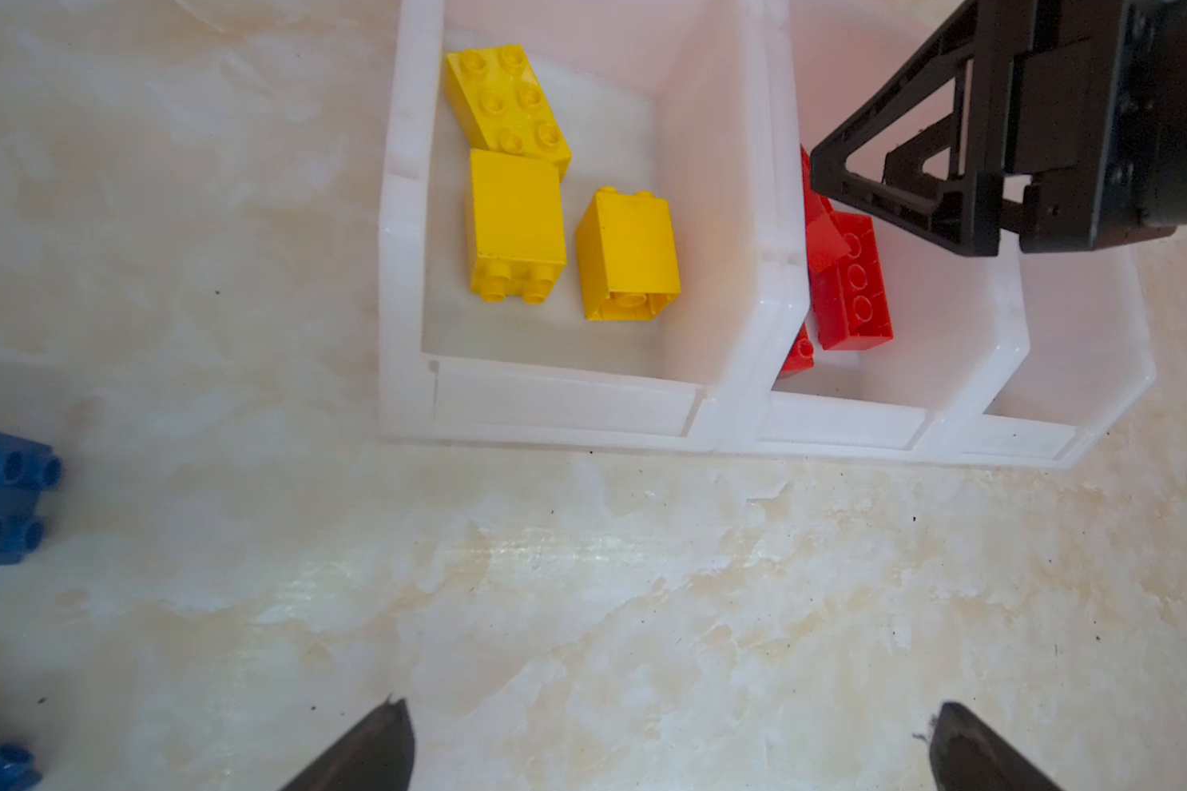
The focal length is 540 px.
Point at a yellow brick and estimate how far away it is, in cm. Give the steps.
Position in the image: (498, 97)
Edge pixels: (466, 134), (545, 97)
Size in pixels = sqrt((545 - 466)^2 + (134 - 97)^2) = 87 px
True size: about 3.5 cm
Distance = focal length * true size / size in pixels = 540 * 3.5 / 87 = 21.7 cm
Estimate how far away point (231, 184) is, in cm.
18.7
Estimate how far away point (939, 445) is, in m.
0.261
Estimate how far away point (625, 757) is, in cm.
21.1
